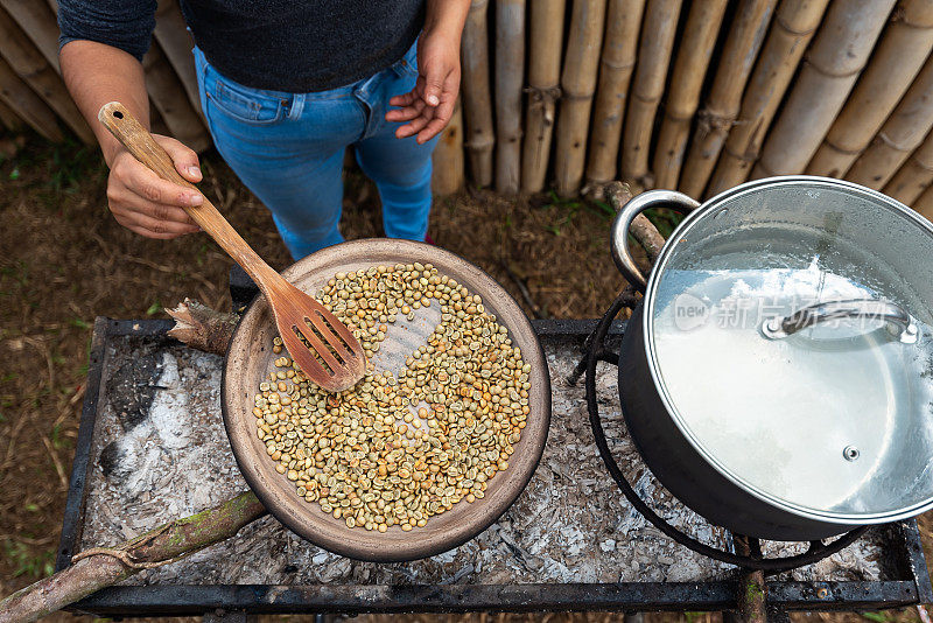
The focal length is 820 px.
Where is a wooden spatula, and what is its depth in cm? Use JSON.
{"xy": [281, 295], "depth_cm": 72.3}
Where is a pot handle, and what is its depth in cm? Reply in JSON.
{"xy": [843, 312], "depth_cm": 62.3}
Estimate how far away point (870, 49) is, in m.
0.928
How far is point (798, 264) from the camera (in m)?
0.686
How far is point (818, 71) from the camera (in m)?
0.974
